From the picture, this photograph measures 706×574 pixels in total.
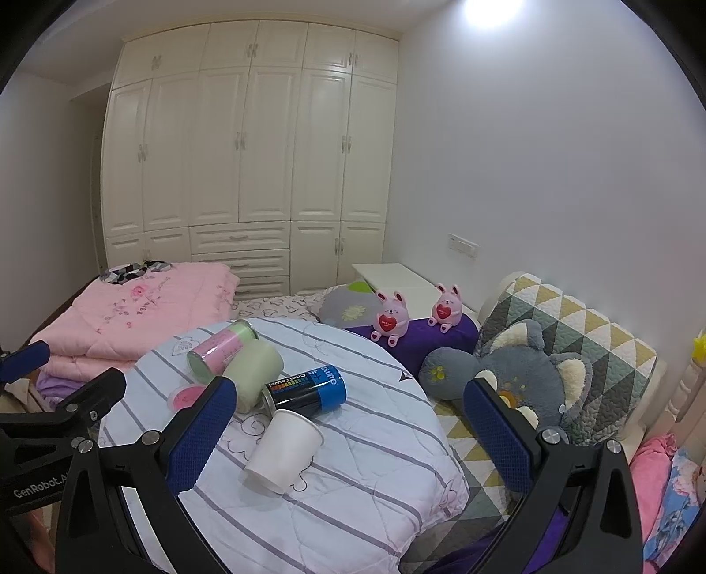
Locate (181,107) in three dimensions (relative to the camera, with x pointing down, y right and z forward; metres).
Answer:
(-1.425, -1.227, 1.323)

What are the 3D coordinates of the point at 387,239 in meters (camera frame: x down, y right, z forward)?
(-0.520, 0.323, 2.222)

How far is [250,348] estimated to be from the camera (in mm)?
406

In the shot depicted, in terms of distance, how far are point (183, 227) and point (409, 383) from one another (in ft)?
6.454

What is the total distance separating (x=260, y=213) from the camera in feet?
6.182

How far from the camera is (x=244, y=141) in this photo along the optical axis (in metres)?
1.617

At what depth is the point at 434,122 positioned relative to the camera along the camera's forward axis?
4.679 feet

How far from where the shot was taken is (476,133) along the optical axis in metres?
1.121

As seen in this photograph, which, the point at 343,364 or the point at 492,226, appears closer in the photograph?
the point at 343,364

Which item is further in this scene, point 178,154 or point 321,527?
point 178,154

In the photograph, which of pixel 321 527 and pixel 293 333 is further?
pixel 293 333

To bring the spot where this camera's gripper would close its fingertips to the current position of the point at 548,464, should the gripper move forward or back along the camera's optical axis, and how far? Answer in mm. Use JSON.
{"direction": "back", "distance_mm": 78}

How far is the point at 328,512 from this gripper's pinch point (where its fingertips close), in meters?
0.226

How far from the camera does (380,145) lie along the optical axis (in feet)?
6.330

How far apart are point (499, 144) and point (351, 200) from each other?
50.04 inches

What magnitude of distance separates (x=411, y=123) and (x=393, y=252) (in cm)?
104.4

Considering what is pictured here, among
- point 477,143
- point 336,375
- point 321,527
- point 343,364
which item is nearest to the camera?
point 321,527

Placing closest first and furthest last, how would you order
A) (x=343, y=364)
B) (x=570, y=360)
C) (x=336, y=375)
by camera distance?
(x=336, y=375), (x=343, y=364), (x=570, y=360)

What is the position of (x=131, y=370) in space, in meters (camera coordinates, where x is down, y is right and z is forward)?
(0.133, -0.424, 0.395)

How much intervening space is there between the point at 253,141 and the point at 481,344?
1.914m

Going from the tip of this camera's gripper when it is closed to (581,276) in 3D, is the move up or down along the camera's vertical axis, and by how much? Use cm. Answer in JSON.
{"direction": "up", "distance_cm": 13.1}

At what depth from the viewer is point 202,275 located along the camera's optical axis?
4.371 ft

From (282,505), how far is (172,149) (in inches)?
85.53

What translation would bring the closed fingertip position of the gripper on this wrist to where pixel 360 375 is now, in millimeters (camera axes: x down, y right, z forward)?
(94, 20, 344)

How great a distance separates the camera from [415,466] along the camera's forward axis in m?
0.302

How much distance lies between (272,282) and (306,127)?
49.10 inches

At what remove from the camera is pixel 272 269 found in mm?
2078
